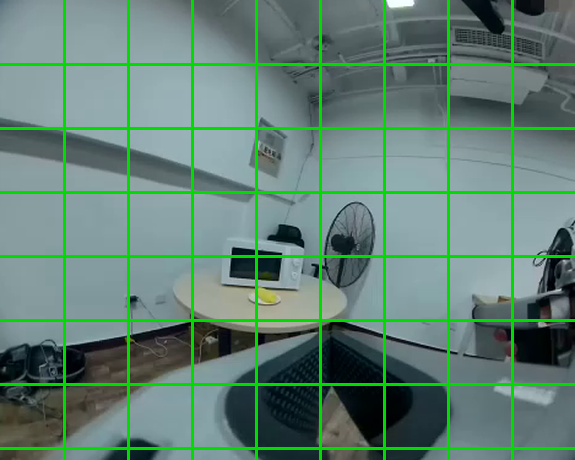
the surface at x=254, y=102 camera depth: 1.76 meters.
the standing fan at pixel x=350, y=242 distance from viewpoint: 1.59 meters.
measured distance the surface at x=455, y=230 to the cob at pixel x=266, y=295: 1.85 meters.
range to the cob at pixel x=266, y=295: 0.86 meters.
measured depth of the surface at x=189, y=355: 1.28 meters.
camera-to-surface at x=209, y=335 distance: 1.40 meters.
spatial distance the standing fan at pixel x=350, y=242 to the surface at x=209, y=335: 1.46 meters.
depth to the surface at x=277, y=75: 1.89 meters.
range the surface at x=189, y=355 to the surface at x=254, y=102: 2.40 meters.
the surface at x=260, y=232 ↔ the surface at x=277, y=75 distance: 1.88 meters.
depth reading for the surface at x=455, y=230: 1.38 meters.
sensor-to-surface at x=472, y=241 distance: 1.26 meters.
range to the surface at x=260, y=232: 2.18 meters.
